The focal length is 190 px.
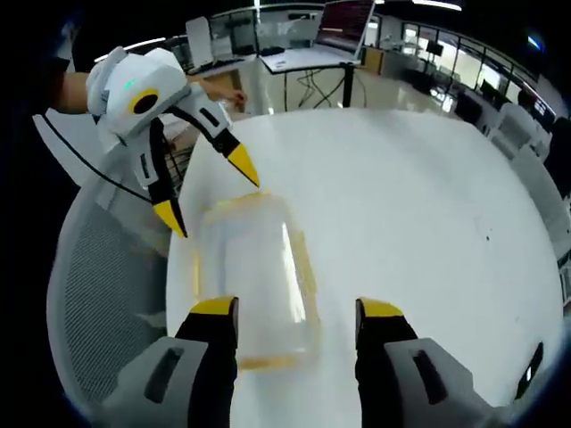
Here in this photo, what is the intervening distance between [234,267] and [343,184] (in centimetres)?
22.0

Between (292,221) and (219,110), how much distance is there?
0.588ft

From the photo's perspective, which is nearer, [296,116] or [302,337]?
[302,337]

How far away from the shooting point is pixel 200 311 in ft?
0.262

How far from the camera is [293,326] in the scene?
0.642ft

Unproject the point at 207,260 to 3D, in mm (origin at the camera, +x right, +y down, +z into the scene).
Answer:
(-123, 63, 248)

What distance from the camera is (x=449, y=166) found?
33.9cm

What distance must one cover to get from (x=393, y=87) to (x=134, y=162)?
13.663 ft

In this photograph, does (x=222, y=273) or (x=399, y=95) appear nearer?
(x=222, y=273)

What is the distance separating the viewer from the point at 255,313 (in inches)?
8.13

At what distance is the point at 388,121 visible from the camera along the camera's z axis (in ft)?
1.466

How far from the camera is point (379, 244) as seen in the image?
9.69 inches

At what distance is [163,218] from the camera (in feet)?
0.548

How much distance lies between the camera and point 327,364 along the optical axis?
6.54 inches

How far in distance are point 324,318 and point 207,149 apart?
0.428 metres

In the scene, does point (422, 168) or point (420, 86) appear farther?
point (420, 86)

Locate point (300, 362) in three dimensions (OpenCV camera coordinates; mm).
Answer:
(9, 167, 170)

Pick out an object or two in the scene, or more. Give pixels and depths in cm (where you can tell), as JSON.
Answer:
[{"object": "container", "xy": [255, 276], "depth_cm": 23.3}, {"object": "chair", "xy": [97, 294]}]
